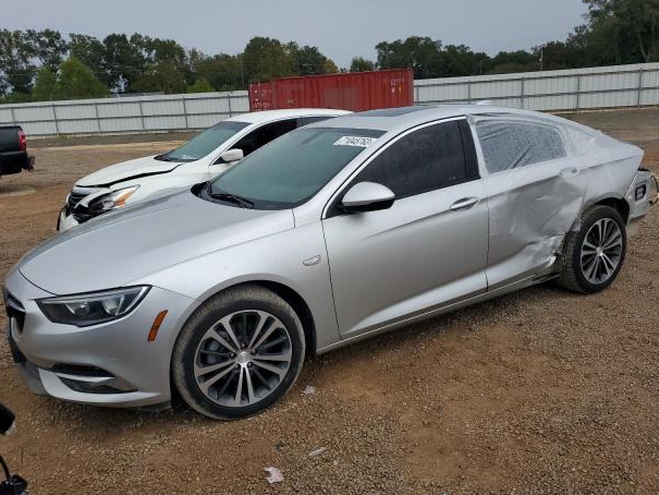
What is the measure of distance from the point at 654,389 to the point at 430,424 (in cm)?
135

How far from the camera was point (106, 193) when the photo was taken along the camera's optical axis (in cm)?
607

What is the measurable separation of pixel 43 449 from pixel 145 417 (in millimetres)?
521

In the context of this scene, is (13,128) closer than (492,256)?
No

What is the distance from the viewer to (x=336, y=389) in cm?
345

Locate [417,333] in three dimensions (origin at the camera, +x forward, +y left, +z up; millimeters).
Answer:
(4177, -640, -621)

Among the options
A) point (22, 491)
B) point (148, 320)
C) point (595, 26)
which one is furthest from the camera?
point (595, 26)

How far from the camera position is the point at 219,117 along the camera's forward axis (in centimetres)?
3135

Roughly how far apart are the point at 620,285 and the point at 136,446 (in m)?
4.03

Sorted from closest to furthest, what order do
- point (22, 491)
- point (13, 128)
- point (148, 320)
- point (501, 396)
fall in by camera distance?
point (22, 491) < point (148, 320) < point (501, 396) < point (13, 128)

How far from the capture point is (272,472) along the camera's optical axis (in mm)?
2736

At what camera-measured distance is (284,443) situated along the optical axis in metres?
2.95

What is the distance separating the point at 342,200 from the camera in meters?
3.36

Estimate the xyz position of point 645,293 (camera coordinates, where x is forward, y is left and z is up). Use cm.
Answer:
(469, -258, -38)

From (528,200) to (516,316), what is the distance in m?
0.90

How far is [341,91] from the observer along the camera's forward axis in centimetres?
2041

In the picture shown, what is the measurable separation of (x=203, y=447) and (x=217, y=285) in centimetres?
83

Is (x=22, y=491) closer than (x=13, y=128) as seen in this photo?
Yes

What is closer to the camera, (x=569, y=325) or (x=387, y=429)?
(x=387, y=429)

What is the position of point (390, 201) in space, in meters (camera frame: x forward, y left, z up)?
(3.31, -0.35, 0.27)

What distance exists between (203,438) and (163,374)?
0.41m

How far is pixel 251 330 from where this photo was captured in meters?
3.10

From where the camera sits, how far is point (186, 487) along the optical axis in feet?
8.74
